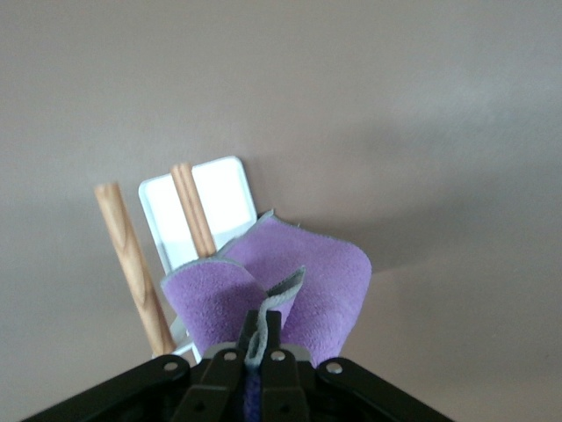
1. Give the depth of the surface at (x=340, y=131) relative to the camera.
12.8 in
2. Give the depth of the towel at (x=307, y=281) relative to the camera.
8.4 in
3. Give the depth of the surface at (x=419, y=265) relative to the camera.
13.6 in
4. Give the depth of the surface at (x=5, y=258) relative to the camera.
14.0 in
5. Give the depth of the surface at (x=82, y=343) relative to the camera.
14.6 in
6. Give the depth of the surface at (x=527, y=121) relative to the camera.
12.5 in
